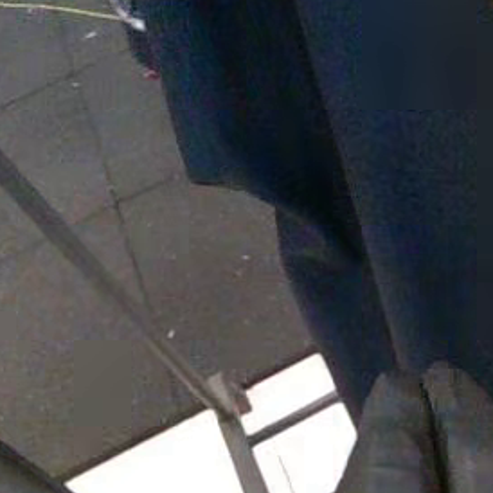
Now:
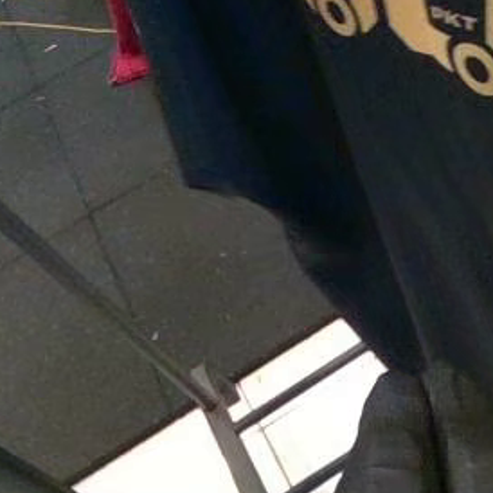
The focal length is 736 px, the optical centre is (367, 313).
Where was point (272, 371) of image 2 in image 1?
[287, 383]
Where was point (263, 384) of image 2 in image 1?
[277, 397]
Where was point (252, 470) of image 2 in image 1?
[262, 486]
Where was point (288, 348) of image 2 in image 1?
[304, 359]
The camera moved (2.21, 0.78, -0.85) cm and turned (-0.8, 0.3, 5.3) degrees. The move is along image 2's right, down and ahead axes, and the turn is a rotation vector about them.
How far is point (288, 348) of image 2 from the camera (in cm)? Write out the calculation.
In image 1: (304, 359)
Lens distortion: small
With the camera's turn undone = (304, 359) rotated by (0.8, -0.3, -5.3) degrees = (304, 355)
Parallax in x = 304 - 288 = 16 px
Pixels from centre = 304 - 367 = -63 px
Depth = (focal length × move right - pixels from centre × move ahead) / parallax = (736 × 2.21 - (-63) × (-0.85)) / 16 = (1626.56 - 53.55) / 16 = 1573.01 / 16 = 98.3 cm
